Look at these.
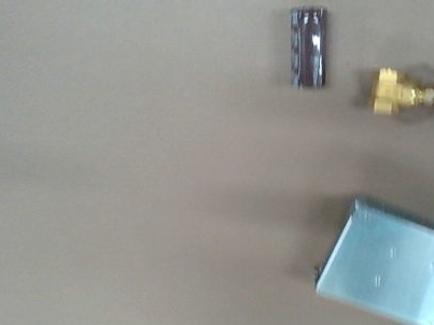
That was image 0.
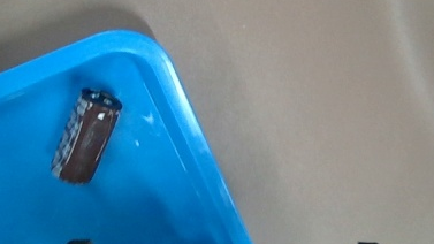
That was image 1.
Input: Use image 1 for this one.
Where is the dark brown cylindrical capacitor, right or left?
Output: left
